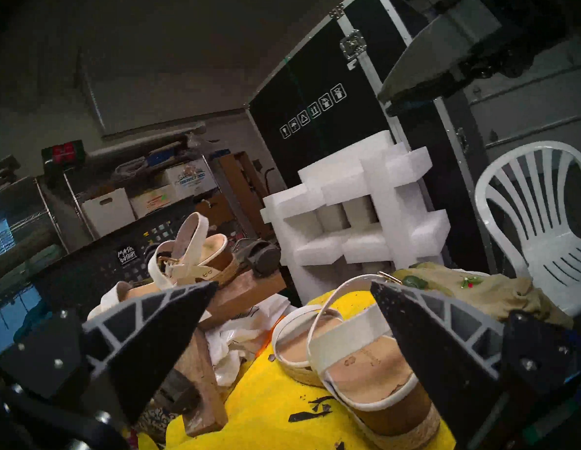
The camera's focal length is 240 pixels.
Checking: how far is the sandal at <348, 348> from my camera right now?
0.13 m
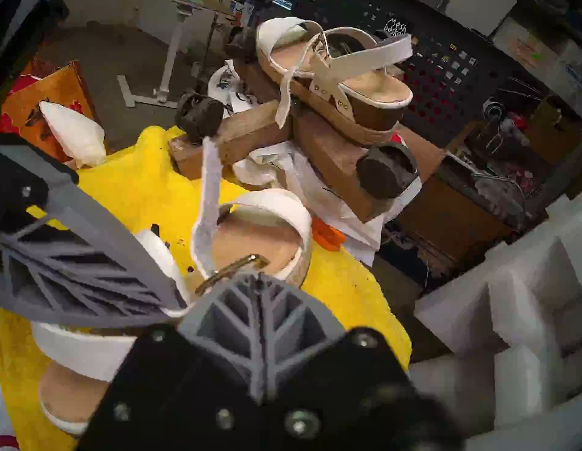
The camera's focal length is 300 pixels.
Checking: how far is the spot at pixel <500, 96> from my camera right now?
1.64 m
